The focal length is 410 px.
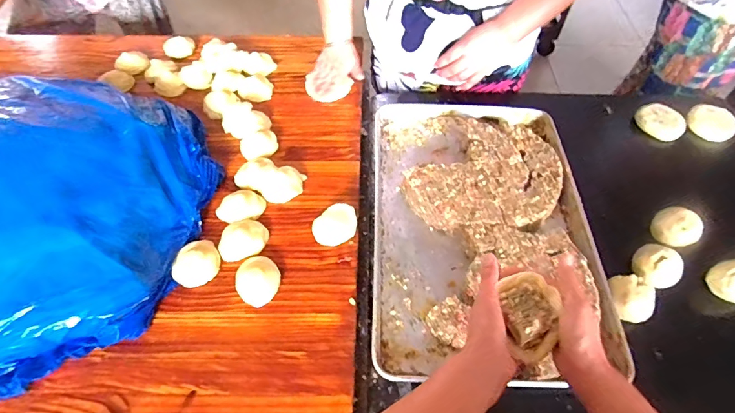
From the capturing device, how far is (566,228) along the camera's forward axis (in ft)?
2.74

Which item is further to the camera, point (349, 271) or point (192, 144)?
point (192, 144)

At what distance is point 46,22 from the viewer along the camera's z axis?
4.718ft

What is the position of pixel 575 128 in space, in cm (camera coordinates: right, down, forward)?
(56.4, -21.1, 112.4)

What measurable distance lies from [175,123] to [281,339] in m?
0.50

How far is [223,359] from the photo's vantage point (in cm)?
65.2

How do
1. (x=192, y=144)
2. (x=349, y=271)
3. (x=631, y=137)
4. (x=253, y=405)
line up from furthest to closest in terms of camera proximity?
(x=631, y=137)
(x=192, y=144)
(x=349, y=271)
(x=253, y=405)

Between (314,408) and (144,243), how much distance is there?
39.0cm

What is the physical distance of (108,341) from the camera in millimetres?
648

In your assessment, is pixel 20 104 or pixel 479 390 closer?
pixel 479 390

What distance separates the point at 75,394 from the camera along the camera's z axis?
620 millimetres

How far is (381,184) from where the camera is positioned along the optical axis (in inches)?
34.85

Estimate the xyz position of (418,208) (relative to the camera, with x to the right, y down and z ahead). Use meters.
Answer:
(0.102, 0.005, 0.828)

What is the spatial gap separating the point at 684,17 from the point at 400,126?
81.2cm

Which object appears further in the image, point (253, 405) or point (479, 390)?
point (253, 405)

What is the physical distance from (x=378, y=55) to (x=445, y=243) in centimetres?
54.5

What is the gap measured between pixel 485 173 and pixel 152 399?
69.9cm

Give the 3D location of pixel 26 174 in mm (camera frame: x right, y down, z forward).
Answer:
(-563, -53, 685)

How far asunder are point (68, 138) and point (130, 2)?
900 mm

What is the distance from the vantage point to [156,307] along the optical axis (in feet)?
2.29

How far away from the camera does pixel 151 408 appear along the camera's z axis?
0.61 meters

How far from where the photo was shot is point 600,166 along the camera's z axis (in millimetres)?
1108

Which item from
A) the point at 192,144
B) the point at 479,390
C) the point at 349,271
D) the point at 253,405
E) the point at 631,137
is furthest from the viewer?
the point at 631,137
